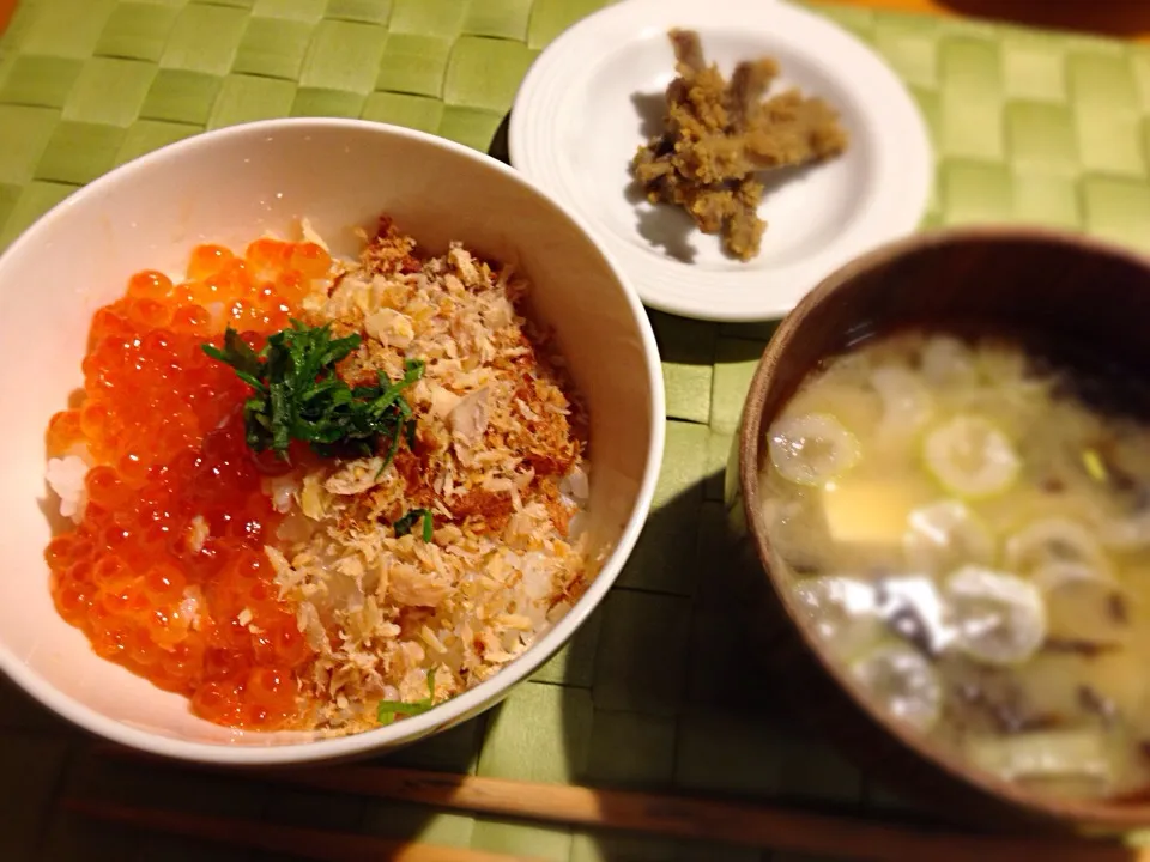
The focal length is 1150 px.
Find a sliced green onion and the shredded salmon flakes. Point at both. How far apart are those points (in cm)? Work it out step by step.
Sliced green onion: at (972, 457), depth ≈ 23.1 cm
Shredded salmon flakes: at (447, 473), depth ≈ 23.9 cm
Difference in the image plane ≈ 10.6 cm
Depth difference = 23.9 − 23.1 = 0.8 cm
Total distance = √(difference in the image plane² + depth difference²) = √(10.6² + 0.8²) = 10.6 cm
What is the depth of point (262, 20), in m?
0.33
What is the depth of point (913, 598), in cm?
21.5
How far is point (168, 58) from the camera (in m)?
0.32
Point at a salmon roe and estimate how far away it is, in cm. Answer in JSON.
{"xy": [182, 487], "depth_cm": 23.3}
